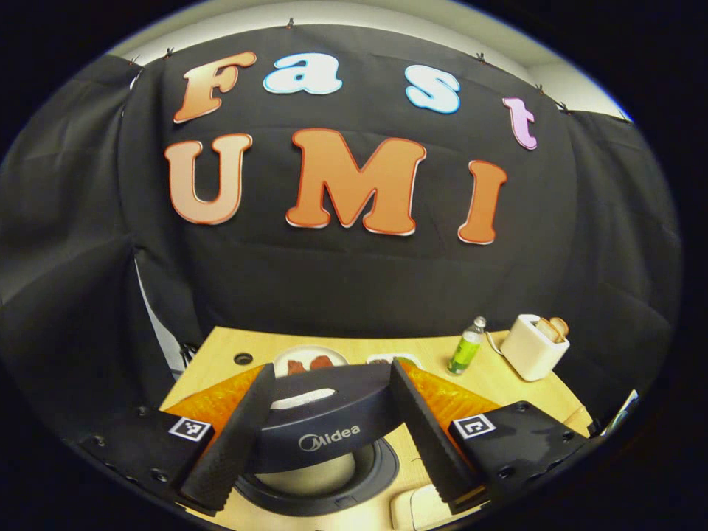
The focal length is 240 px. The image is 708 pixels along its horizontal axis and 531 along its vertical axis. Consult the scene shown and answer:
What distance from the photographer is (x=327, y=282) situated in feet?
2.326

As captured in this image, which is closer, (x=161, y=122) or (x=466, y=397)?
(x=466, y=397)

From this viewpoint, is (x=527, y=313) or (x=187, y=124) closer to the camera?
(x=187, y=124)

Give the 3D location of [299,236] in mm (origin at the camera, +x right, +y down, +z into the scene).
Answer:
(-155, -94, 650)

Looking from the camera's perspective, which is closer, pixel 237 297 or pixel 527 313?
pixel 237 297

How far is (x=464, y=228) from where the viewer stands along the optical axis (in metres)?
0.675

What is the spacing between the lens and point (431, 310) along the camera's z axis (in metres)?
0.771

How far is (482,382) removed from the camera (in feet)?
1.713

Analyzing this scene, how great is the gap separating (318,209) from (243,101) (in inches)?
18.22

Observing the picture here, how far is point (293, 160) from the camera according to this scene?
56.6cm

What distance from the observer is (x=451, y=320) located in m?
0.795

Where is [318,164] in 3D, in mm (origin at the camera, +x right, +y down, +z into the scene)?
(-87, -309, 574)

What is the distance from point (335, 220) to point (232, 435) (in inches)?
24.41

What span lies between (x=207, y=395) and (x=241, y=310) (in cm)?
73.1

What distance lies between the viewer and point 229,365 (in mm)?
518

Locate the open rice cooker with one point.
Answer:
[318, 450]

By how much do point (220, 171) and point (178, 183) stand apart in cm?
17.7

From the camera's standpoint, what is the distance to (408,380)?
4.58 inches
